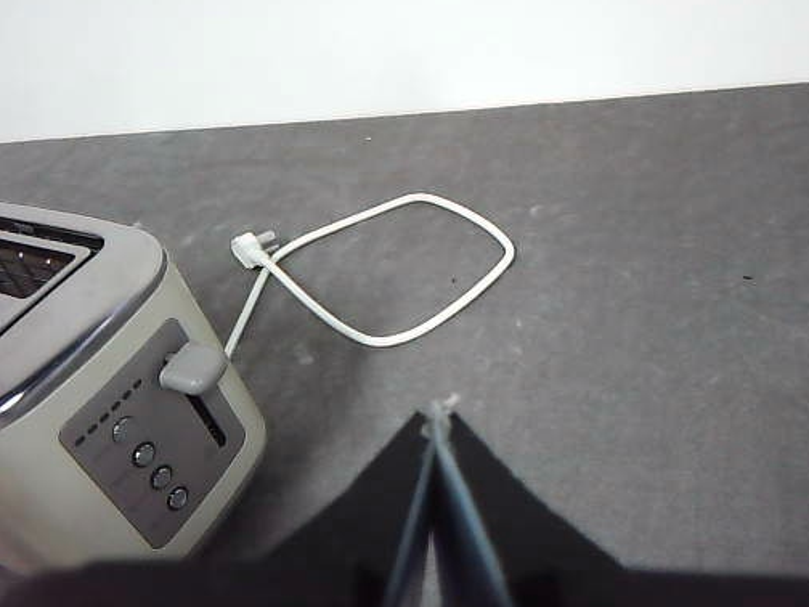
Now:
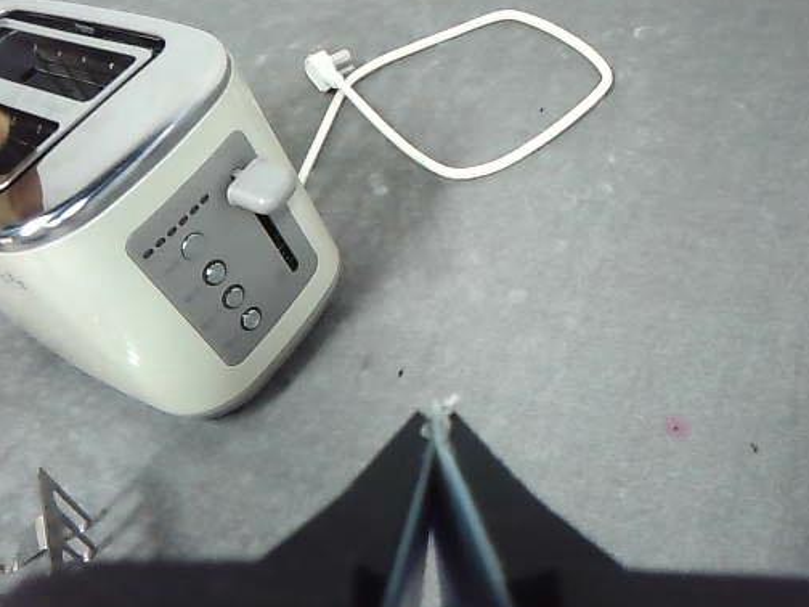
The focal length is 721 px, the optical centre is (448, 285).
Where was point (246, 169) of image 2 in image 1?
[178, 353]
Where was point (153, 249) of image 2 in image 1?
[84, 436]
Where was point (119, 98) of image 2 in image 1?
[58, 295]
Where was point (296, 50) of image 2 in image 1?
[222, 231]
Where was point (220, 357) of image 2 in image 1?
[145, 539]
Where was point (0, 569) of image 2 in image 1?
out of view
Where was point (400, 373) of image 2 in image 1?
hidden
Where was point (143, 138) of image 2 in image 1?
[81, 332]
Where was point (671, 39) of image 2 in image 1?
[563, 216]
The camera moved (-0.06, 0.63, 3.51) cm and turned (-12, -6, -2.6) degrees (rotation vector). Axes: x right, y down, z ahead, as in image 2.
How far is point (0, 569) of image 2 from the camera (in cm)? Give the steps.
Match in image 1: out of view, so can't triangulate
Depth by eye ≈ 41.8 cm
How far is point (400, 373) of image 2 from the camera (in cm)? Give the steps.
Match in image 1: hidden, so can't triangulate
Depth by eye ≈ 43.3 cm
